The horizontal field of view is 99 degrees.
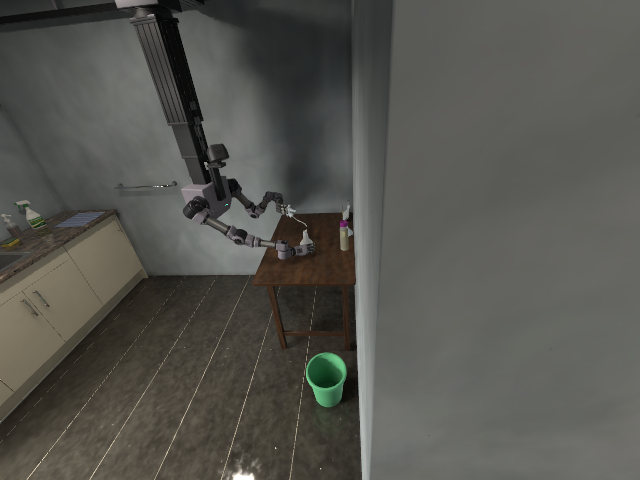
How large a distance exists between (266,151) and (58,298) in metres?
2.141

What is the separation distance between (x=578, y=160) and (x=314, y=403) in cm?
203.6

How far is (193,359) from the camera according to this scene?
2.270m

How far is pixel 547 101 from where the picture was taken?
10.80 inches

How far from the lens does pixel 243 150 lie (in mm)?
2428

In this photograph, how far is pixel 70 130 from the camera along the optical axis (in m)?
2.459

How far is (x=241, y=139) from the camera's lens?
237.9 centimetres

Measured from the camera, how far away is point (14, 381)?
6.471 feet

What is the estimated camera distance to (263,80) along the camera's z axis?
212.7cm

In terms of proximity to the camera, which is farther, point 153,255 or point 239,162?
point 153,255

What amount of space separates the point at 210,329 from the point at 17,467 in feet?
4.393

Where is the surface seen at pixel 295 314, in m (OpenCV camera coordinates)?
(-0.235, 0.714, 2.612)

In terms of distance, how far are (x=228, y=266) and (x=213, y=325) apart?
2.517 feet

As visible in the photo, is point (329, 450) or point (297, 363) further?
point (297, 363)

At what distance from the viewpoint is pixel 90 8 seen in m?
1.868

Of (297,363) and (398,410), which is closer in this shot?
(398,410)

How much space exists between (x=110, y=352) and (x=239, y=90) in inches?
98.40

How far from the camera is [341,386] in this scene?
70.42 inches

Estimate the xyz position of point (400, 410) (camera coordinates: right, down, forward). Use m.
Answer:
(0.177, 0.375, 0.599)

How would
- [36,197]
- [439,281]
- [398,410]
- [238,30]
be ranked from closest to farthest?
1. [439,281]
2. [398,410]
3. [238,30]
4. [36,197]

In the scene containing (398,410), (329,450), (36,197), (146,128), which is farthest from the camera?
(36,197)

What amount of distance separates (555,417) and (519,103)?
0.649 meters

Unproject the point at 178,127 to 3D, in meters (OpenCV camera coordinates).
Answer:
(-0.865, -0.688, 1.666)
